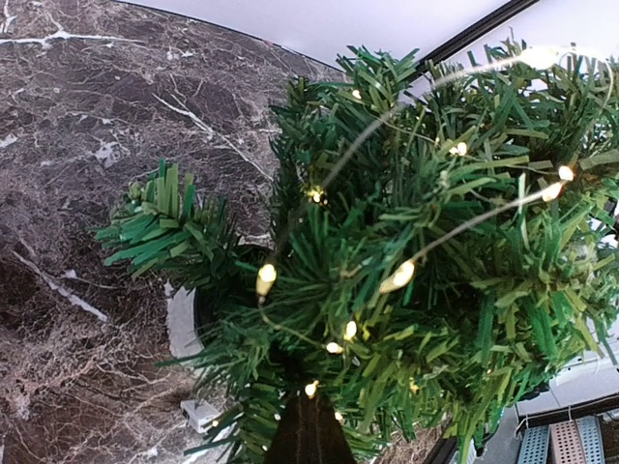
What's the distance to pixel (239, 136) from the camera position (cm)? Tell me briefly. That's 37.0 centimeters.
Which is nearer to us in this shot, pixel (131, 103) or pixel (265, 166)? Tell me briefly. Pretty sure it's pixel (131, 103).
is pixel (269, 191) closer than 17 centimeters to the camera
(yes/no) no
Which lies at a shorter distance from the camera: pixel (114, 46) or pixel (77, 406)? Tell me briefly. That would be pixel (77, 406).
